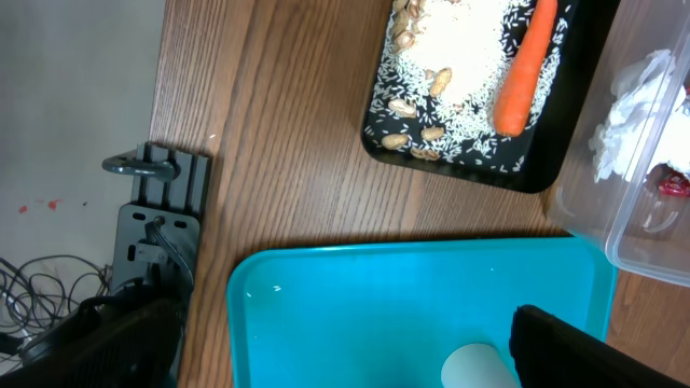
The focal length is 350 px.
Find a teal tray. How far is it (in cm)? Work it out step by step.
Position in the image: (353, 316)
Opposite edges: (230, 322), (610, 307)
Size in pixels = √((610 - 230)² + (322 - 307)²) = 380 px
True size ≈ 41.6 cm
Distance from the camera = focal length · true size / size in pixels = 350 · 41.6 / 380 = 38.3 cm
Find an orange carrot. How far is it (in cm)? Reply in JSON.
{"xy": [513, 102], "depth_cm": 31.0}
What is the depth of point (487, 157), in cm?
34.8
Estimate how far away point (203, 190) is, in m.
0.32
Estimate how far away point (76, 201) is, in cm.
110.2
